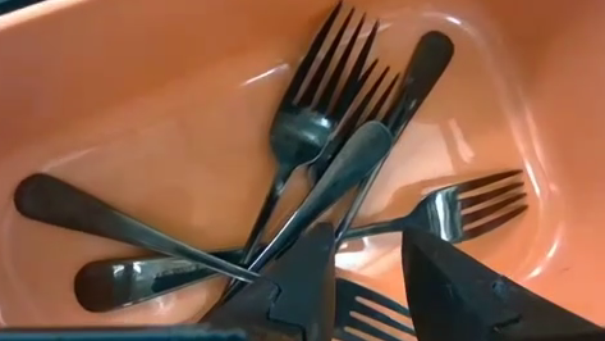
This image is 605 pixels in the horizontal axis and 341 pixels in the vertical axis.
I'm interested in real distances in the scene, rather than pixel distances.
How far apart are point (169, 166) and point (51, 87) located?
0.172 feet

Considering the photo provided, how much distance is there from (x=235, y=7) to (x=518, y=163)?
150 mm

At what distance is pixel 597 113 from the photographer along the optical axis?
0.536 feet

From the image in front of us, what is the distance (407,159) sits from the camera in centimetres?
18.8

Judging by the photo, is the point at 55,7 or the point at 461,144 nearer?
the point at 55,7

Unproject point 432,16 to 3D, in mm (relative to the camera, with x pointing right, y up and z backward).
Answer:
(61, 72, -188)

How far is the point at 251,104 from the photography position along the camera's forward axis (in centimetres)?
17.7

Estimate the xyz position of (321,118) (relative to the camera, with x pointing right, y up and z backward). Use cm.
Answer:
(0.8, 2.2, -17.7)

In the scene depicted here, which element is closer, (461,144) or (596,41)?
(596,41)

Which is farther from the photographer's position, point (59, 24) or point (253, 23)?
point (253, 23)

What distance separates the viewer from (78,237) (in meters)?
0.170

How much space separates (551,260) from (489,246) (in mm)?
34

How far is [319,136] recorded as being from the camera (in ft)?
0.582

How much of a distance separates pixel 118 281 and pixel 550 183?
0.201m

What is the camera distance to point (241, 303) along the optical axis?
6.5 centimetres

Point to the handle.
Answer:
(361, 145)

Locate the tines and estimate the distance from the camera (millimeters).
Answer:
(367,317), 175 millimeters

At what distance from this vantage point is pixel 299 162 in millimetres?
177

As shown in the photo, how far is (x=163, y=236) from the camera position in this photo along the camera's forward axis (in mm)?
171
